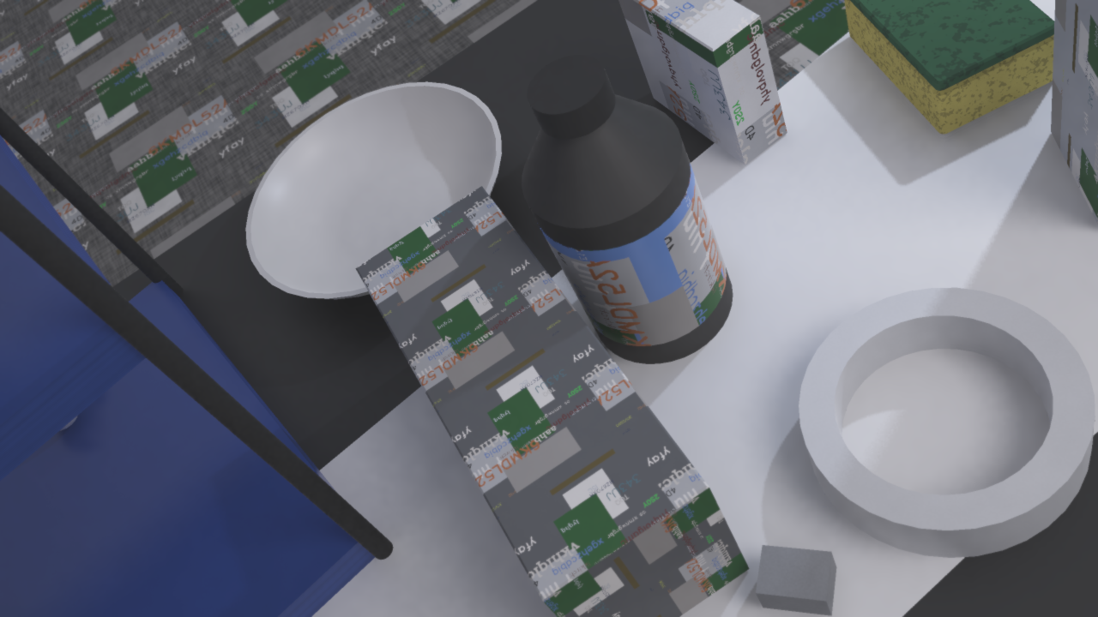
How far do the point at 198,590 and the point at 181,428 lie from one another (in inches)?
3.61

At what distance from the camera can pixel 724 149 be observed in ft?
1.766

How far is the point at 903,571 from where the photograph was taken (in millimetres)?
392

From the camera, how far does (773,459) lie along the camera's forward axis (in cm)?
43.5

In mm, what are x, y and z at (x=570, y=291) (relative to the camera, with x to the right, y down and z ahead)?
(10, -8, 521)

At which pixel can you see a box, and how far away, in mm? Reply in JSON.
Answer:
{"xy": [709, 69], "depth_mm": 488}

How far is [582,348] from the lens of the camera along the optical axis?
1.335ft

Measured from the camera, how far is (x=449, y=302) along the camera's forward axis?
1.454 feet

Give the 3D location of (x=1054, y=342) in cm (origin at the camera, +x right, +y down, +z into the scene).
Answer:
(18.6, 1.2, 39.8)

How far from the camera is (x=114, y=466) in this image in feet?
1.745

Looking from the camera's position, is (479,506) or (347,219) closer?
(479,506)

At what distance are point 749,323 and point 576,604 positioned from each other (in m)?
0.164

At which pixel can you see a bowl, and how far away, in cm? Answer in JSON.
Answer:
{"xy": [367, 183], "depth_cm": 61.1}

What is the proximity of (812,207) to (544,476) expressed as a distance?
0.664 ft

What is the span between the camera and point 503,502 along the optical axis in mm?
380

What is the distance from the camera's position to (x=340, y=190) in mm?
613

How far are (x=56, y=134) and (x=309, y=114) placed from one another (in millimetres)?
637

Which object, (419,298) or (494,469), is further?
(419,298)

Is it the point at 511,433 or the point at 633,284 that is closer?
the point at 511,433
